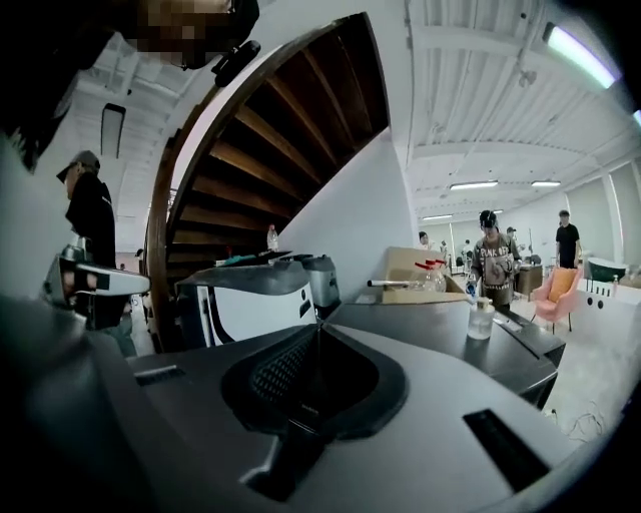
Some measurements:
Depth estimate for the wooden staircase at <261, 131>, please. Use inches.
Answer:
approximately 32.1 inches
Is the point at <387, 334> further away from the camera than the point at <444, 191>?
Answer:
no
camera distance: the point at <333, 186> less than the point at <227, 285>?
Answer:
no
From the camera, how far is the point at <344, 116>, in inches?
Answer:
approximately 45.6 inches
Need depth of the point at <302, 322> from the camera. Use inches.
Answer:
approximately 24.8 inches
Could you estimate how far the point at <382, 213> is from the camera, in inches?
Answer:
approximately 60.4 inches
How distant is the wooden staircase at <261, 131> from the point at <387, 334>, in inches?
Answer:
approximately 49.9 inches
